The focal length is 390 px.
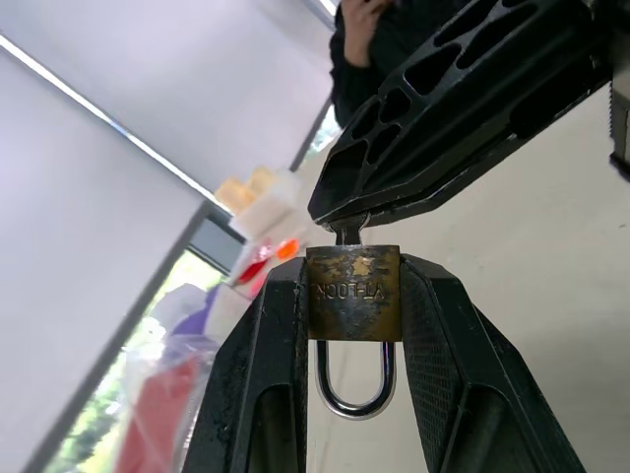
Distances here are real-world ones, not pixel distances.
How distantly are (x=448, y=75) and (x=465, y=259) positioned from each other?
7.87 inches

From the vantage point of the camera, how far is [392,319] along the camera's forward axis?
0.093 m

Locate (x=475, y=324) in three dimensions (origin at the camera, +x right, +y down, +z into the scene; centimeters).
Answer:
(2.7, 1.5, 6.5)

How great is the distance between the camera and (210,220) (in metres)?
0.973

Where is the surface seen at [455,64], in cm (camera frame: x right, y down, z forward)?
(2.8, -3.5, 7.8)

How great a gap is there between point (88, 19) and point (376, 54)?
0.706 meters

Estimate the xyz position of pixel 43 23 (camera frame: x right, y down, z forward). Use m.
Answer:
(-0.618, -0.491, 0.873)

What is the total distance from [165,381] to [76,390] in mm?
374

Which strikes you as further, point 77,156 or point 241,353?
point 77,156

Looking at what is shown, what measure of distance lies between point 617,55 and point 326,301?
7.5 cm

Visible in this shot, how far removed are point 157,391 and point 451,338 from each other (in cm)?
38.4

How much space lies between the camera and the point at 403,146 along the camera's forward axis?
84 mm

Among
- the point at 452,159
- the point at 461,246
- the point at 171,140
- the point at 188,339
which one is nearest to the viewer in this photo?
the point at 452,159

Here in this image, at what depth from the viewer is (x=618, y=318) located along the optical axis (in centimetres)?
16.3

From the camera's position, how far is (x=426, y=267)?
8.4cm

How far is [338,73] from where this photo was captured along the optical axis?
3.045 ft

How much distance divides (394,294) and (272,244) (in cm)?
51.4

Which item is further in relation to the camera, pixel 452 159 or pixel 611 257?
pixel 611 257

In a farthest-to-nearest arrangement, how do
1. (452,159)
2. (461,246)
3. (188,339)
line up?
(188,339) → (461,246) → (452,159)

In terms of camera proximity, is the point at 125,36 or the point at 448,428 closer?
the point at 448,428

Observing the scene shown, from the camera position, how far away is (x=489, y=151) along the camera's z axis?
8.3 cm

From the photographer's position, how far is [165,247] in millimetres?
861

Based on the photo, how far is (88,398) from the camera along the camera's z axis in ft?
2.078
